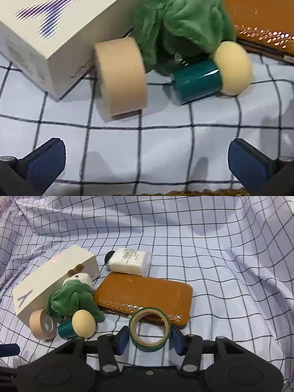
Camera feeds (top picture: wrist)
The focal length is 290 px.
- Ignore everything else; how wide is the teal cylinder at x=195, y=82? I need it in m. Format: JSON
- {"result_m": 0.033}
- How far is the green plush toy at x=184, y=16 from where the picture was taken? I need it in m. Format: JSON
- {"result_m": 0.178}
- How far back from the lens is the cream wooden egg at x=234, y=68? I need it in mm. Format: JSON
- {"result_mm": 190}
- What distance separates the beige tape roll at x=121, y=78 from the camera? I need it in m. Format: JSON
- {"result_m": 0.166}
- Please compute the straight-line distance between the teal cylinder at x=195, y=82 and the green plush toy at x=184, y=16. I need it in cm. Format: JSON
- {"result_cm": 4.4}
